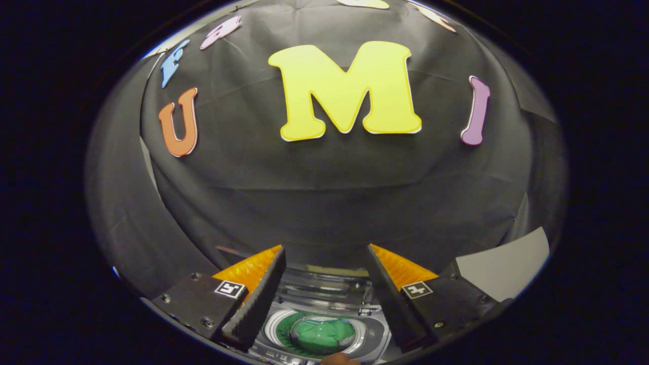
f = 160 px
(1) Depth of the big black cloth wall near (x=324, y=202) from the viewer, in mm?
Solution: 513 mm
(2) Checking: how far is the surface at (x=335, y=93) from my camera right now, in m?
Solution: 0.327 m
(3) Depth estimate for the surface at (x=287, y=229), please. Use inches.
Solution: 23.8 in
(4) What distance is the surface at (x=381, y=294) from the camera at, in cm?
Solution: 8.5 cm
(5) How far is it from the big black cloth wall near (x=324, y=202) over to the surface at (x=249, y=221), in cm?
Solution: 34.9 cm
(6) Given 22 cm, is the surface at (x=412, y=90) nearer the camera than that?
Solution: no
